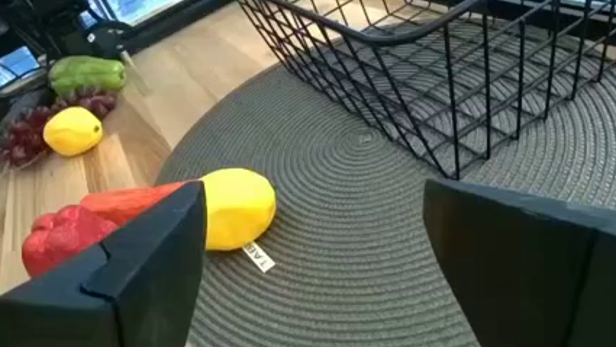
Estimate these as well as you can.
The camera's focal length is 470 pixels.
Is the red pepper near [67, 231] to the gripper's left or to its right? left
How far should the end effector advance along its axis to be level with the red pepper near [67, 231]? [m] 0.156
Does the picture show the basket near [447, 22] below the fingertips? no
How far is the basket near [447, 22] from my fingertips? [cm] 14.9
